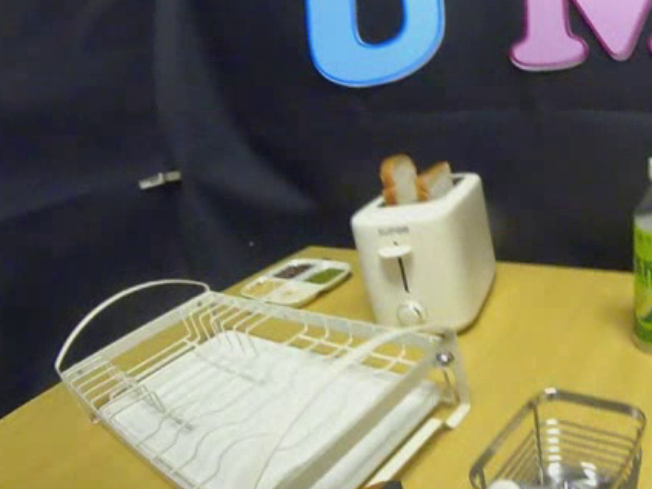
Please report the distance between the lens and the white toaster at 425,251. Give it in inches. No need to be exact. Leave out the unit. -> 20
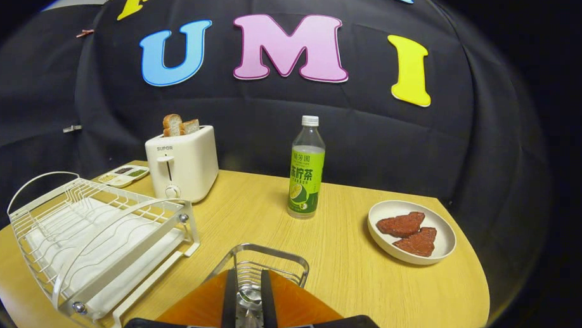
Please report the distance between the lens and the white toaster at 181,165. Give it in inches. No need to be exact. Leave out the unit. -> 14
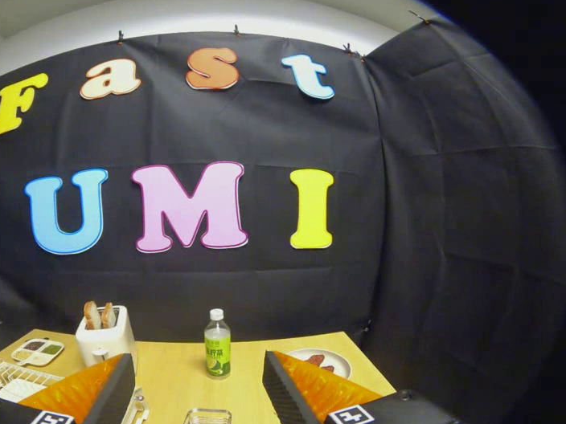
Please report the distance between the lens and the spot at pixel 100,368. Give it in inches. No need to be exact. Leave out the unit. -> 3
